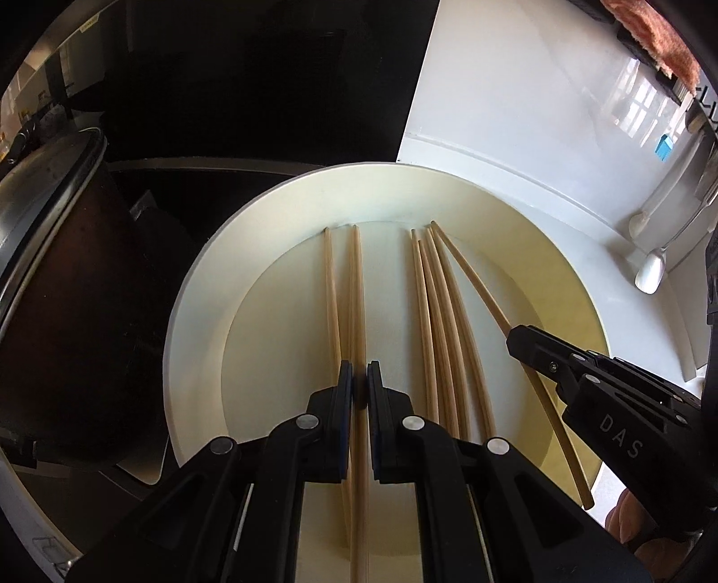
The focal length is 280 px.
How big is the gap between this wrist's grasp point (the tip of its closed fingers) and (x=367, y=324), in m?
0.060

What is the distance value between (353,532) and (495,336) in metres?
0.173

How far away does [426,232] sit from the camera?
235mm

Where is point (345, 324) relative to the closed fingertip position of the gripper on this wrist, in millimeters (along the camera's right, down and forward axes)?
(-9, -18, 51)

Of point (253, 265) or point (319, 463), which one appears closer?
point (319, 463)

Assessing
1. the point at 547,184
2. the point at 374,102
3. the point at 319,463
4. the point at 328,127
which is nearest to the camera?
the point at 319,463

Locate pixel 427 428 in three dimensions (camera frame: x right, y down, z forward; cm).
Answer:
(2.0, 3.8, 7.4)

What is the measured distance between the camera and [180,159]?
0.290 m

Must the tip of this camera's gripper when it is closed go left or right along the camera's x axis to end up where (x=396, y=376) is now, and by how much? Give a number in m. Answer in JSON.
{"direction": "right", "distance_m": 0.024}

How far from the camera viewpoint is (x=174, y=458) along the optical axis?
137 mm

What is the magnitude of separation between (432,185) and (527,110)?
8.50 inches

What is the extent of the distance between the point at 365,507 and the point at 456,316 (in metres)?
0.147

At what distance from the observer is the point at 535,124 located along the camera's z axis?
0.828 feet

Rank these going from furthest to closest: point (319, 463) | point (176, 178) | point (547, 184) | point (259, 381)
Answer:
point (547, 184) → point (176, 178) → point (259, 381) → point (319, 463)

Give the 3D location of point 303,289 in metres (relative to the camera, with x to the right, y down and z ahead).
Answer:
(-0.040, -0.007, 0.193)

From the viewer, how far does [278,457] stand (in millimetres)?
60

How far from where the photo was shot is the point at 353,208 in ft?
0.715

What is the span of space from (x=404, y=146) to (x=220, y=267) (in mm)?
294

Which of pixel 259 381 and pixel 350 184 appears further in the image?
pixel 350 184

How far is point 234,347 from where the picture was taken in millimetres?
165

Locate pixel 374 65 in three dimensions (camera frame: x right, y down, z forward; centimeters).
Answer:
(1.4, -21.5, 18.4)

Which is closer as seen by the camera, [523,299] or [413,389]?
[413,389]

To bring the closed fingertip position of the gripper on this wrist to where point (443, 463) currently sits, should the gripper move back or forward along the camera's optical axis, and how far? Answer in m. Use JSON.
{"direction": "back", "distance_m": 0.072}

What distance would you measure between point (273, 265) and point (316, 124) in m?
0.169

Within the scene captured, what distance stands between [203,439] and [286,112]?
29.9 cm

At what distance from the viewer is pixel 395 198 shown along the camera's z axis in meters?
0.220

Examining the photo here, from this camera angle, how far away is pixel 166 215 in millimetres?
190
